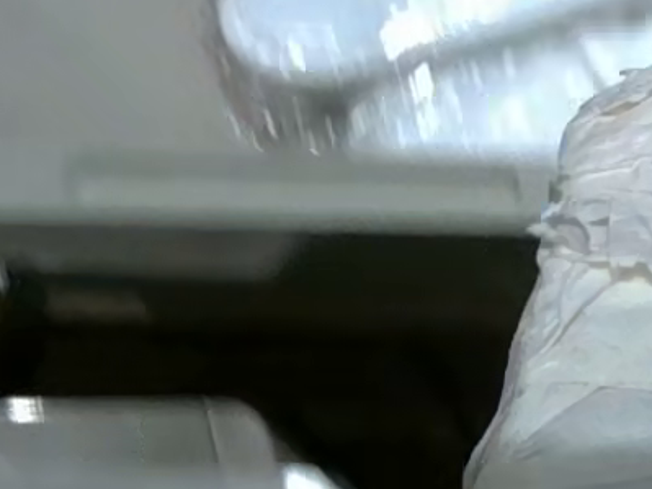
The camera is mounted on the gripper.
The estimated depth of the spot at (147, 113) from the camera is 0.538 m.
The estimated depth of the spot at (234, 198) from the camera is 0.290 m.
The estimated depth of the spot at (536, 69) from the camera is 0.452 m.
The estimated depth of the spot at (392, 25) from the camera is 0.467 m.
The estimated depth of the spot at (453, 411) from the camera is 0.825 m.
The estimated depth of the spot at (48, 94) from the camera is 0.554 m.
In camera coordinates, the spot at (414, 378) has a depth of 0.827 m.
The distance from the spot at (48, 94) to the spot at (392, 25) is 0.182 m.
